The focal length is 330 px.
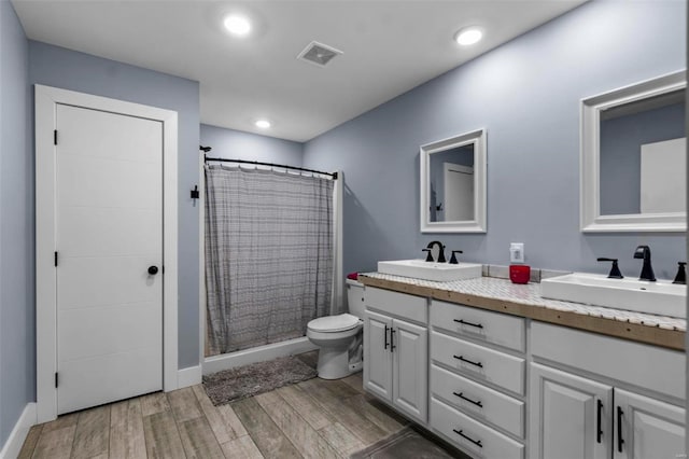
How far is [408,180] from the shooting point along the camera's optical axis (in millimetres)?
2787

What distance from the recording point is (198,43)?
2094 millimetres

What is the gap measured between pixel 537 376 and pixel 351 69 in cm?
222

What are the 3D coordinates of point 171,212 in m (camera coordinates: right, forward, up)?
(-1.30, 2.46, 0.13)

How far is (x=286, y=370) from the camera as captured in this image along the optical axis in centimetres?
279

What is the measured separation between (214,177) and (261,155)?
1330 millimetres

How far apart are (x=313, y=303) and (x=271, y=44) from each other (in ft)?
7.60

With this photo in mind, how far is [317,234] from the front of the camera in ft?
11.2

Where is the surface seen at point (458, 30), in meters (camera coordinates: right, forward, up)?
(0.68, 1.96, 1.19)

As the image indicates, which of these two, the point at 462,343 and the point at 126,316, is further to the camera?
the point at 126,316

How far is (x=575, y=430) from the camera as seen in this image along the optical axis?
1215 millimetres

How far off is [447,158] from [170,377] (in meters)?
2.63

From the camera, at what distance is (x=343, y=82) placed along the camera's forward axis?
104 inches

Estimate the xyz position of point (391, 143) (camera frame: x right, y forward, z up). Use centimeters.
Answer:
(42, 296, 77)

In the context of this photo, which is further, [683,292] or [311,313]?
[311,313]

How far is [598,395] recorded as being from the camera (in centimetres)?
117

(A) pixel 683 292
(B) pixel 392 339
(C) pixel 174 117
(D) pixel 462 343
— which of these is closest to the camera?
(A) pixel 683 292

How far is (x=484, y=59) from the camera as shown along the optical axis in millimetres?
2186

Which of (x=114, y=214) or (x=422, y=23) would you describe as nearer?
(x=422, y=23)

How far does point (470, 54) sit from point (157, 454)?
304 cm

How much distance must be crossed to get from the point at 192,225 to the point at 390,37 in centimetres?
195

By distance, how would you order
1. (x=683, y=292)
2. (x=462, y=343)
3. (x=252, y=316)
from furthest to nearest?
1. (x=252, y=316)
2. (x=462, y=343)
3. (x=683, y=292)

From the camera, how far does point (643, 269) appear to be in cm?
145
